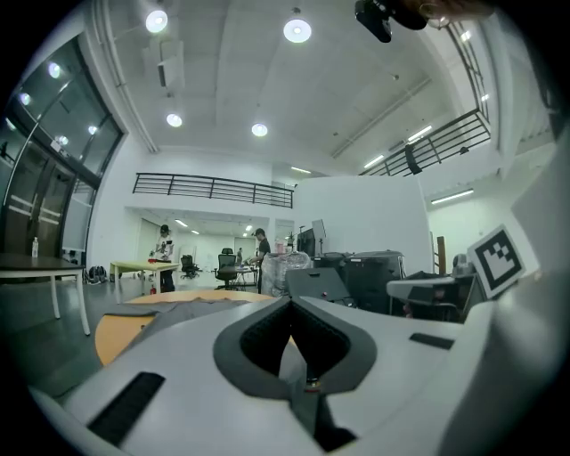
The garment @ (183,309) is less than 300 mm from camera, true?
no
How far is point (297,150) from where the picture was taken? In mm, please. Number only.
5683
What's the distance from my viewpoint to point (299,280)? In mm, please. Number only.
1042
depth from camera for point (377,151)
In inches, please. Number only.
215.1
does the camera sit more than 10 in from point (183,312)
yes
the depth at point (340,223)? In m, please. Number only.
2.758
